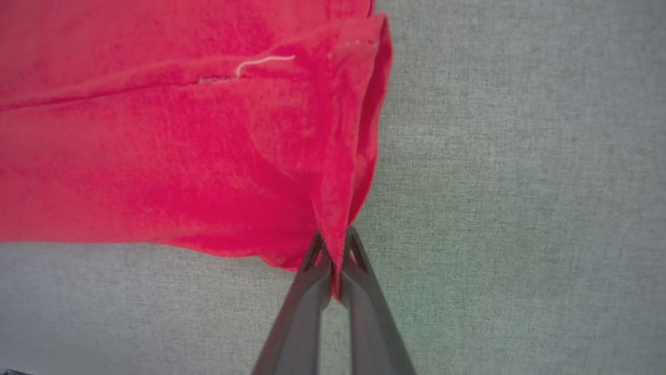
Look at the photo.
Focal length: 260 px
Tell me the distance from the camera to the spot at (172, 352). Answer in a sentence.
In camera coordinates, the spot at (172, 352) has a depth of 13.9 centimetres.

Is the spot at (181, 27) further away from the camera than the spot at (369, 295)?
yes

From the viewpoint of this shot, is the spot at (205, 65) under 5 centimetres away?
no

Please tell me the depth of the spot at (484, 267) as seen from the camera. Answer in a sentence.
The camera sees the spot at (484, 267) at a depth of 11.9 centimetres.

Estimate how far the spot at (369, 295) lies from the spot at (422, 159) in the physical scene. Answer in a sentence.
Measured in 3D, the distance from the spot at (422, 159) to the spot at (369, 295) is 7.1 centimetres.

